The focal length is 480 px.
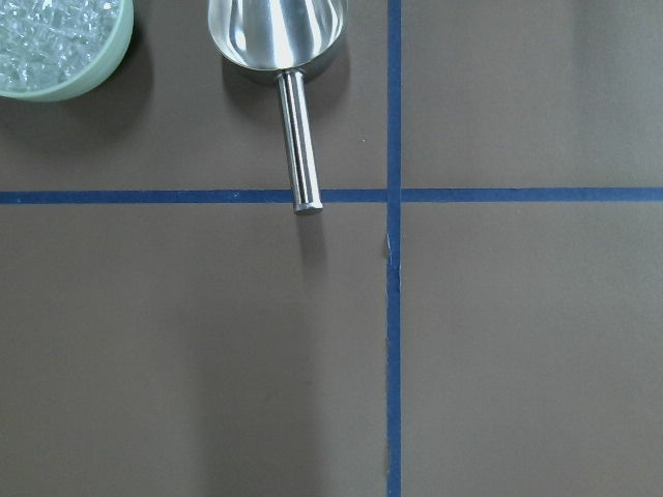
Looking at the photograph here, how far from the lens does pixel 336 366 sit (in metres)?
0.351

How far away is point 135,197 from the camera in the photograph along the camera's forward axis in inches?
14.34

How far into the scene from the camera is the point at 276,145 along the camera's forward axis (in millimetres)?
361

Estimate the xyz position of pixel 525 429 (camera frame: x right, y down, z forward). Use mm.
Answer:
(138, 131, 343)

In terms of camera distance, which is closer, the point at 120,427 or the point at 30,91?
the point at 30,91

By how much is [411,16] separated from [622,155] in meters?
0.186

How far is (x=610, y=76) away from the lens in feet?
1.151

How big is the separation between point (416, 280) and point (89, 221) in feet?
0.825

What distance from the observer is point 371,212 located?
1.165 feet

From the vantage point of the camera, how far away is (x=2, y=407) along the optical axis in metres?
0.362

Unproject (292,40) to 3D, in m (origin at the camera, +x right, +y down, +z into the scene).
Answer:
(-0.028, -0.144, 0.334)

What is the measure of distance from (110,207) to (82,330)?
9.6cm

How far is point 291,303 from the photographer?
355 mm

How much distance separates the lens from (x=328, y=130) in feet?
1.178

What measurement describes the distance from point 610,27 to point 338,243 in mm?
257

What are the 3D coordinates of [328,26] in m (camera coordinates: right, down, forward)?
(-0.003, -0.152, 0.330)

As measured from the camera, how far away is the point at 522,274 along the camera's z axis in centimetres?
34.8

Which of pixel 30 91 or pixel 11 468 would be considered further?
pixel 11 468

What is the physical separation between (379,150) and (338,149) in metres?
0.031

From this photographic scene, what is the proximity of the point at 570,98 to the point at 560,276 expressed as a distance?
131 mm
